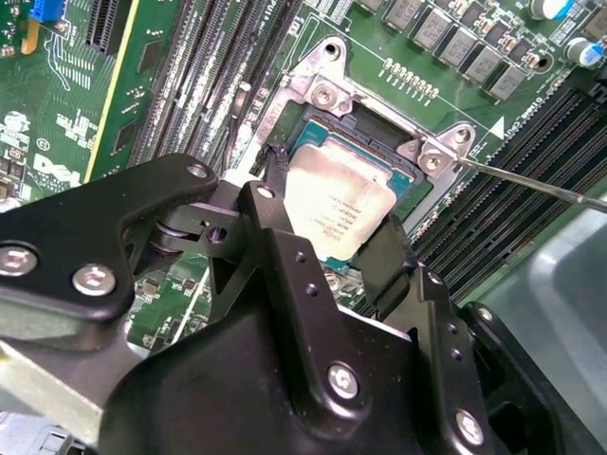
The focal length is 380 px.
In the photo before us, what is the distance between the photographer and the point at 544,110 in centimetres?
13.2

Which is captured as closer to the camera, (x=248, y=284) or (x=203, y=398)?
(x=203, y=398)

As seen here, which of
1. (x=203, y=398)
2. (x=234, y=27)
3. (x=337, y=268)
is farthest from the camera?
(x=337, y=268)

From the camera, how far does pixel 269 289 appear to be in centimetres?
8.2

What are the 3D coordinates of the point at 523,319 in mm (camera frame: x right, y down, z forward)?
(92, 40, 155)

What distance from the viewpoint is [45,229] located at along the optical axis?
6.8 centimetres

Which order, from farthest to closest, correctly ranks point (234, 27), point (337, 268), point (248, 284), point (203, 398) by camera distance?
point (337, 268)
point (234, 27)
point (248, 284)
point (203, 398)

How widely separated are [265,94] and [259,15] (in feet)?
0.082

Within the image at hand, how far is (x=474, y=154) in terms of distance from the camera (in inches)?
5.59

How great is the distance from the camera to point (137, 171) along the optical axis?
0.095 metres

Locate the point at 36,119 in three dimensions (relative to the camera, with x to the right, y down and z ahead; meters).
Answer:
(-0.104, -0.041, 0.146)

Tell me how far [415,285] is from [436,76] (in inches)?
2.82

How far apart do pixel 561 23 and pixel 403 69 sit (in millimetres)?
49

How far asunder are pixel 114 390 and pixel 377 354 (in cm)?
5.3

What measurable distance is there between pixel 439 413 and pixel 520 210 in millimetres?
111

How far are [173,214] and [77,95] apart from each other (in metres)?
0.078

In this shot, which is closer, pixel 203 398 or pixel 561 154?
pixel 203 398

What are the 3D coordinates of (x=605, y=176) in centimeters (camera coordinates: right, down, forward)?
(11.6, -1.8, 14.2)

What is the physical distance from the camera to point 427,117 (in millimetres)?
135

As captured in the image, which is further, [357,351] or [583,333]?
[583,333]

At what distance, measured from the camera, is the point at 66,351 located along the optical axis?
2.43 inches

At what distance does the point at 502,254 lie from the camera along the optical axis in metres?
0.164

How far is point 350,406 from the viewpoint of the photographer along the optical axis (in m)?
0.061
